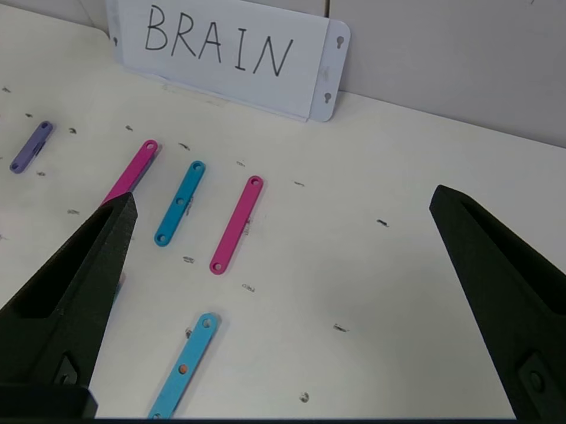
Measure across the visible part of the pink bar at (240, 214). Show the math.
Real size ~ 13.0 cm
Edge pixels: (215, 274), (257, 176)
Size in the image = sqrt((257 - 215)**2 + (274 - 176)**2) = 107 px
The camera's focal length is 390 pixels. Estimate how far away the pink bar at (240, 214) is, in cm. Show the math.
Distance = focal length * real size / size in the image = 390 * 13.0 / 107 = 47.4 cm
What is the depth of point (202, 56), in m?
0.513
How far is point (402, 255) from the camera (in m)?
0.413
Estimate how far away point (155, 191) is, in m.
0.485
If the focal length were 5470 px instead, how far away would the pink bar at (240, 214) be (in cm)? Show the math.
Distance = focal length * real size / size in the image = 5470 * 13.0 / 107 = 664.6 cm
